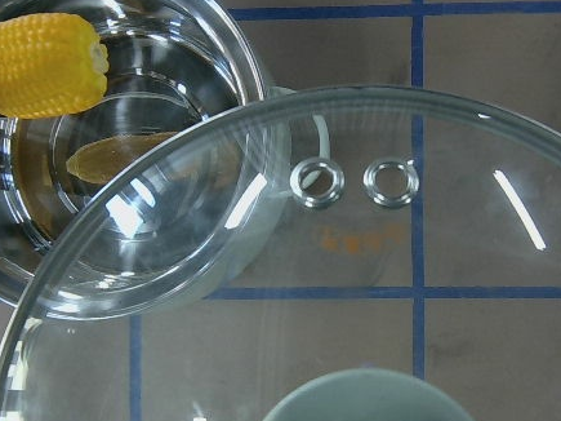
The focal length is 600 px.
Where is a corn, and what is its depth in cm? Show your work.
Location: (35, 66)
Edge pixels: (1, 22), (10, 115)
Apparent size = sqrt((10 - 1)^2 + (115 - 22)^2) = 93 px
Real size: about 5.0 cm
Distance from the camera = focal length * real size / apparent size = 600 * 5.0 / 93 = 32.3 cm
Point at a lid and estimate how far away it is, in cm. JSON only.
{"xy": [528, 286], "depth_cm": 47.8}
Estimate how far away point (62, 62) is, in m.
0.328
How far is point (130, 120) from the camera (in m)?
0.472
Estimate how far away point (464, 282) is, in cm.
48.2
